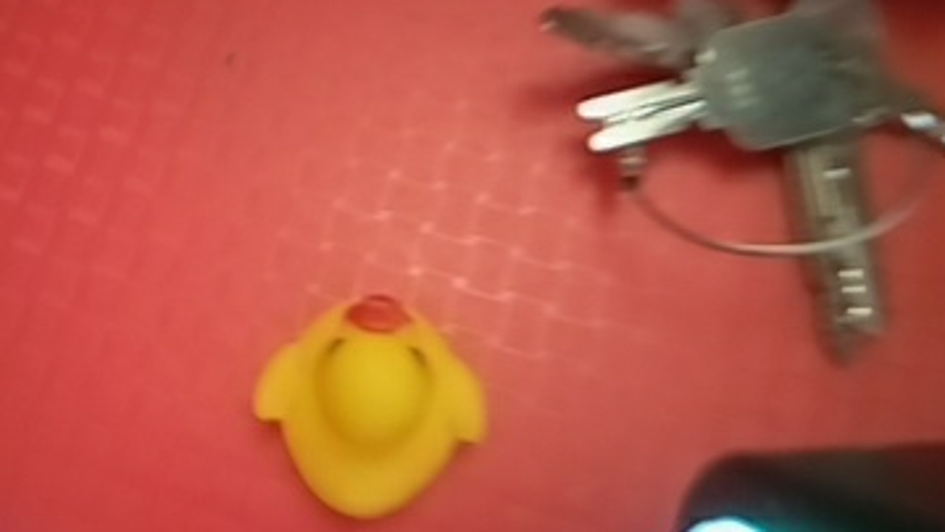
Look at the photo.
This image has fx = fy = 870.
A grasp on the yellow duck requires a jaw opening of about 3 cm.
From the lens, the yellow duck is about 13 cm away.
